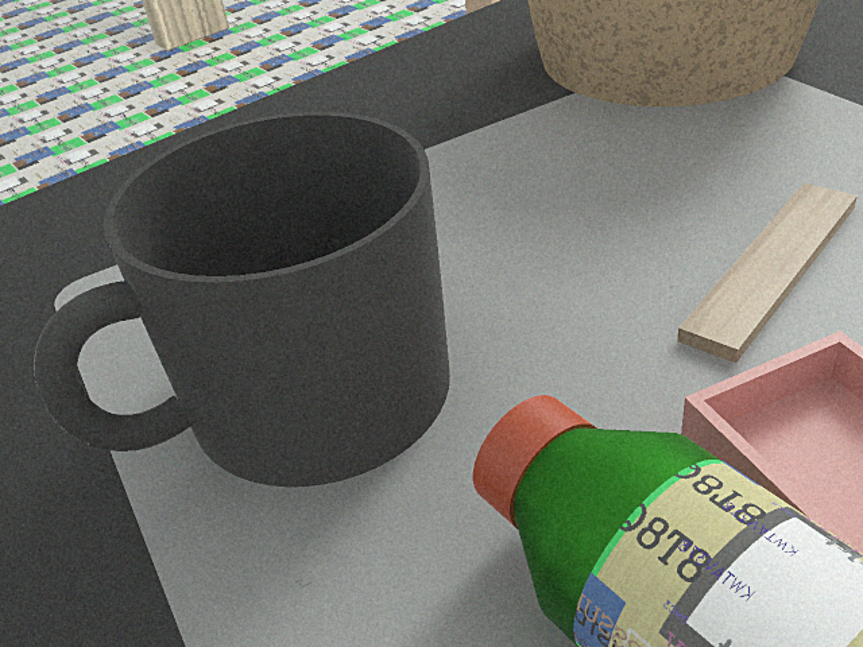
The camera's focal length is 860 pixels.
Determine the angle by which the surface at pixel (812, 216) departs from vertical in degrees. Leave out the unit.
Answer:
90
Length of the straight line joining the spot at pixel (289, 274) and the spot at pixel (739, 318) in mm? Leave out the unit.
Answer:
147
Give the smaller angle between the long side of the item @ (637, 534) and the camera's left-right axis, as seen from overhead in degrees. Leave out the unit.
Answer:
52
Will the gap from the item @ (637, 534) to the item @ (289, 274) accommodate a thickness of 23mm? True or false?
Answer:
True
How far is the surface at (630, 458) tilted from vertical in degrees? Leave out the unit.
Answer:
89
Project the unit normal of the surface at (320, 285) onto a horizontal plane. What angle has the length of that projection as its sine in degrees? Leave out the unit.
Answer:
89
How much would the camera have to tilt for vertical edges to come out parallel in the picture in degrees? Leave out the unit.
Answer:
39
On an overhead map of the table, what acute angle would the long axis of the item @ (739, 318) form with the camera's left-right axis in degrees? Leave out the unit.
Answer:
51
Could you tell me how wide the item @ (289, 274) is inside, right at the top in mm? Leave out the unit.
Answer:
81
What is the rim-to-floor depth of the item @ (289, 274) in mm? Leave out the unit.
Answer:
68
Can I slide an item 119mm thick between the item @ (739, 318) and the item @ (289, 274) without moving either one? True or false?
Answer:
False
